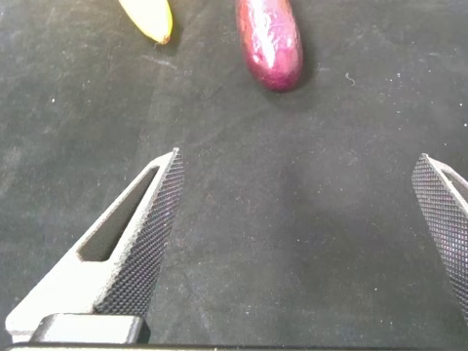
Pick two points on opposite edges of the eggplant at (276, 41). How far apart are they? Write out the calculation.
True size ≈ 4.0 cm
Edge pixels: (243, 49), (299, 37)
Size in pixels = √((299 - 243)² + (49 - 37)²) = 57 px
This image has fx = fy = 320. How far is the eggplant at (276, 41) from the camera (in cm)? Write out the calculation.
Depth = focal length × true size / size in pixels = 320 × 4.0 / 57 = 22.5 cm
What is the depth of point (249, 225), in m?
0.199
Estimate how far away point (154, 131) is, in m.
0.228
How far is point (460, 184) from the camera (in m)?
0.102
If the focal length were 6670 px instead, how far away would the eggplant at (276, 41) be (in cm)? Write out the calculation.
Depth = focal length × true size / size in pixels = 6670 × 4.0 / 57 = 468.1 cm
